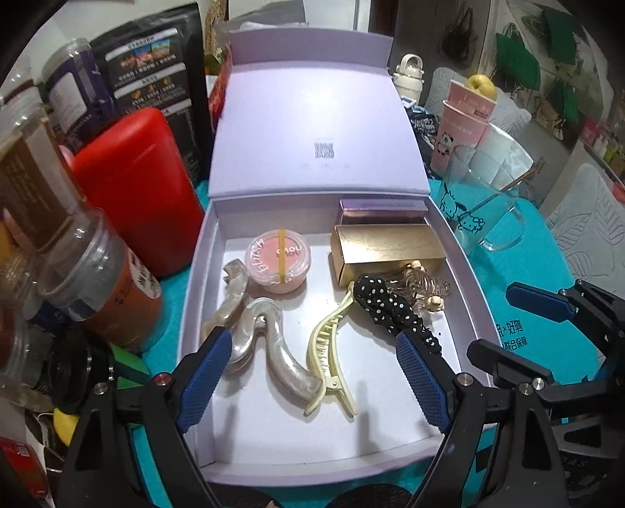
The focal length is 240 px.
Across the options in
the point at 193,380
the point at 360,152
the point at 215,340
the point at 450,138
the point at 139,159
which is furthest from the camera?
the point at 450,138

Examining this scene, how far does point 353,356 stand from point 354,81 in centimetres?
31.0

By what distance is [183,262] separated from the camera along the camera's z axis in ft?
0.70

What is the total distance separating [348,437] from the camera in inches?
5.52

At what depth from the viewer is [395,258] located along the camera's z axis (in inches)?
7.43

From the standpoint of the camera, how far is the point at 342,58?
24.0 cm

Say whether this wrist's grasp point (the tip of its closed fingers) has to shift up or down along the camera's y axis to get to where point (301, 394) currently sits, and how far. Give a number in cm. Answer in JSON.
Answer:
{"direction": "down", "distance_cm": 4.7}

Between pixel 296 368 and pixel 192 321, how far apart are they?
0.248ft

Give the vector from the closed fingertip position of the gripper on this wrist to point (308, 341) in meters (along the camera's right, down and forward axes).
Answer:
(-0.001, 0.027, 0.054)

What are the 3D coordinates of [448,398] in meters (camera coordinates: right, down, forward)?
(0.046, 0.045, 0.061)

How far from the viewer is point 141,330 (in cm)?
15.6

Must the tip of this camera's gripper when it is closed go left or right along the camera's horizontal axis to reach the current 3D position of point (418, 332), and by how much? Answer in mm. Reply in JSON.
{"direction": "right", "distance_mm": 81}

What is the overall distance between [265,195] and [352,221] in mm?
82

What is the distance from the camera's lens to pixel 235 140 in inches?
8.26

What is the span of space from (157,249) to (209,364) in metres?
0.15

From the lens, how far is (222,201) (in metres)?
0.20

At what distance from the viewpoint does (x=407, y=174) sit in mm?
218

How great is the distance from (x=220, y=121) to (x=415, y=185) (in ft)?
0.71

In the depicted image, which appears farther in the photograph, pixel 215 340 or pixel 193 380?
pixel 215 340

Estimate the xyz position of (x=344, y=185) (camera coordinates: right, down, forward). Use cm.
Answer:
(3.1, -7.1, 21.0)

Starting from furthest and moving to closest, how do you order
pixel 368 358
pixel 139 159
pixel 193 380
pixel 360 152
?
pixel 360 152, pixel 368 358, pixel 139 159, pixel 193 380

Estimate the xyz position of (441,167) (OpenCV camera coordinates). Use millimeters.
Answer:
(225, -166, 345)

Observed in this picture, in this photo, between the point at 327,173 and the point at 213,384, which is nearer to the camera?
the point at 213,384

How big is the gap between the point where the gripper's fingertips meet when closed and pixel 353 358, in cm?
7.0

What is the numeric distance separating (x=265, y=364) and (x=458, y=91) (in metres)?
0.42

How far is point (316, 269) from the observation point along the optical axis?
0.23 meters

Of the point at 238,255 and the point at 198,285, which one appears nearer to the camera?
the point at 198,285
